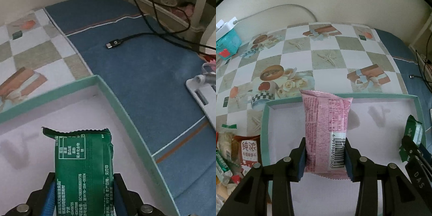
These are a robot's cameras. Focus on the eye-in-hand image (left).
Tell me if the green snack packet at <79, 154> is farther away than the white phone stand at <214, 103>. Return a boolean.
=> False
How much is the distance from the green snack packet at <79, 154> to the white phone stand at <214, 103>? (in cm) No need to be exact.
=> 19cm
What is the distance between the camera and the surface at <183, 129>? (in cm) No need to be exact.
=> 17cm
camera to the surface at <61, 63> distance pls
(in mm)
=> 210mm
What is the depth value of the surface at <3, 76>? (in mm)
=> 200mm
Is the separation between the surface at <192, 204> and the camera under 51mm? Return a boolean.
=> False
